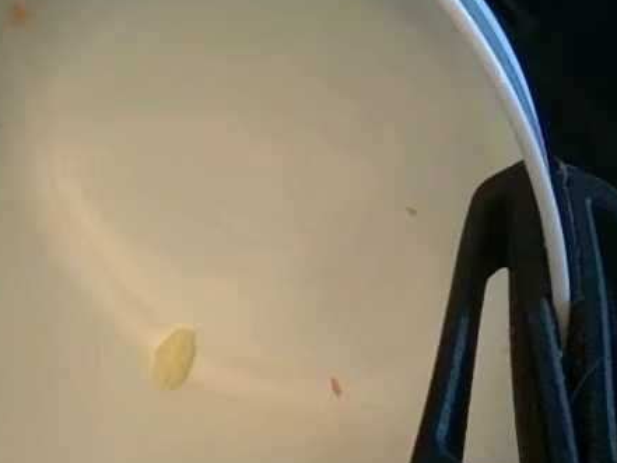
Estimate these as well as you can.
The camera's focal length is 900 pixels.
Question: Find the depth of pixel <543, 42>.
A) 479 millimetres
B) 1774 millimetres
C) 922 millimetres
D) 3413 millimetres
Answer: A

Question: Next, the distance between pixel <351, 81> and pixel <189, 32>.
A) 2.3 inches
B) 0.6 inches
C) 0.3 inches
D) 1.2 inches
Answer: D

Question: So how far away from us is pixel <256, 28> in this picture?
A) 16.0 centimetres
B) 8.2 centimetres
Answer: A

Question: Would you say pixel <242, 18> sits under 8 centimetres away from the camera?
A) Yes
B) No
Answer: B

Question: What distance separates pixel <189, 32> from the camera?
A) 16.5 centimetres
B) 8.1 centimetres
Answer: A

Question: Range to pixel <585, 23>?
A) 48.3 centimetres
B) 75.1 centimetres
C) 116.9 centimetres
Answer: A

